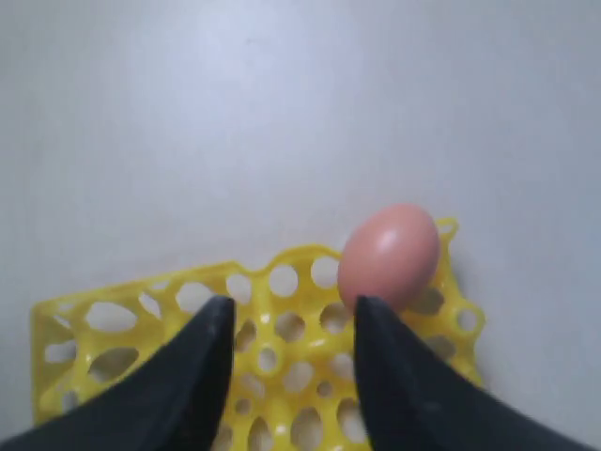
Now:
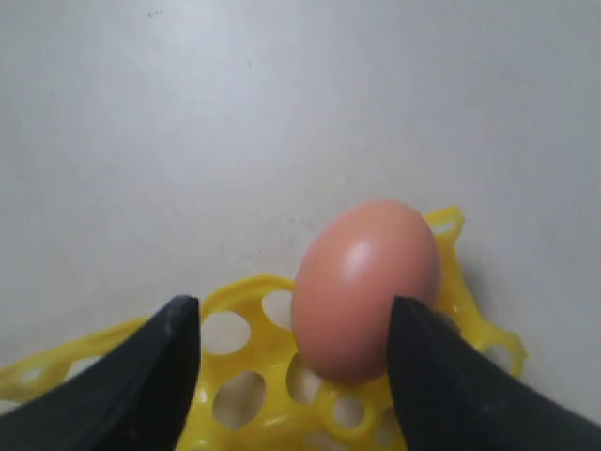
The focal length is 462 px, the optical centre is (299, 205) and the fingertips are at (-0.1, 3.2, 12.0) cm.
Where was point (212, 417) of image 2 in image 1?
[273, 332]
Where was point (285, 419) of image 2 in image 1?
[324, 341]
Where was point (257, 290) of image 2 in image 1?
[310, 255]
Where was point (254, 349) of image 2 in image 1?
[297, 298]
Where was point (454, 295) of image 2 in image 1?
[444, 276]
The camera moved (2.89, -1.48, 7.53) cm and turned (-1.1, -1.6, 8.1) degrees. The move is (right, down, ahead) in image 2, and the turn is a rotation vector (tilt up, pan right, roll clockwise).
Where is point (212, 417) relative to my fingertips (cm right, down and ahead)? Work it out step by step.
Match in image 1: (273, 332)
Lens distortion: small
Corrected for the turn = (273, 332) rotated by (1.1, 1.6, -8.1) degrees = (303, 324)
Parallax in y = 324 - 417 = -93 px
Pixels from centre = 324 - 205 = 119 px
Depth = (focal length × move down - pixels from centre × move ahead) / parallax = (462 × (-1.48) - 119 × 7.53) / (-93) = (-683.76 - 896.07) / (-93) = -1579.83 / (-93) = 17.0 cm
Right of the camera = (x - centre x) × depth / focal length = (212 - 299) × 17.0 / 462 = -3.2 cm
Down from the camera = (y - centre y) × depth / focal length = (417 - 205) × 17.0 / 462 = 7.8 cm
From the fingertips = (right, down, depth) - fingertips = (-3.2, 7.8, 17.0) - (-0.1, 3.2, 12.0) = (-3.1, 4.6, 5.0) cm
Is that point where the fingertips would close? no
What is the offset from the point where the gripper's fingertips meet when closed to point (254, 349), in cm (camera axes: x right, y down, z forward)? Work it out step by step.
Match in image 1: (297, 298)
Lens distortion: small
Corrected for the turn = (297, 298) rotated by (1.1, 1.6, -8.1) degrees = (322, 287)
Parallax in x = 322 - 254 = 68 px
Pixels from centre = 322 - 299 = 23 px
Depth = (focal length × move right - pixels from centre × move ahead) / parallax = (462 × 2.89 - 23 × 7.53) / 68 = (1335.18 - 173.19) / 68 = 1161.99 / 68 = 17.1 cm
Right of the camera = (x - centre x) × depth / focal length = (254 - 299) × 17.1 / 462 = -1.7 cm
Down from the camera = (y - centre y) × depth / focal length = (349 - 205) × 17.1 / 462 = 5.3 cm
From the fingertips = (right, down, depth) - fingertips = (-1.7, 5.3, 17.1) - (-0.1, 3.2, 12.0) = (-1.6, 2.1, 5.1) cm
Is that point where the fingertips would close? no
